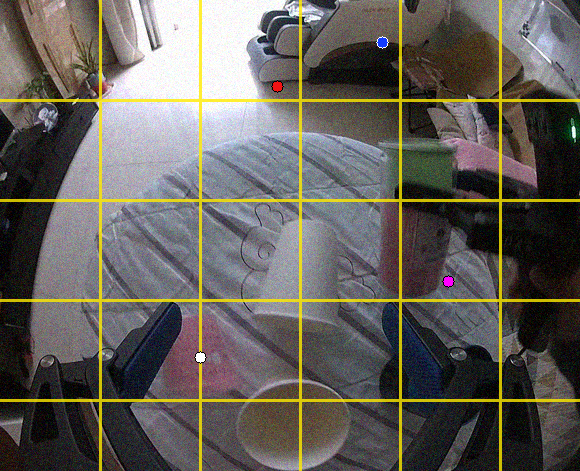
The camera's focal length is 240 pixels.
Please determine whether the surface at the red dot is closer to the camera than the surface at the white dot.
No
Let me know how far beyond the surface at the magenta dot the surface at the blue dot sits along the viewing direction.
Roughly 33.6 inches
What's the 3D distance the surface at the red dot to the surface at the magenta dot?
Roughly 62.5 inches
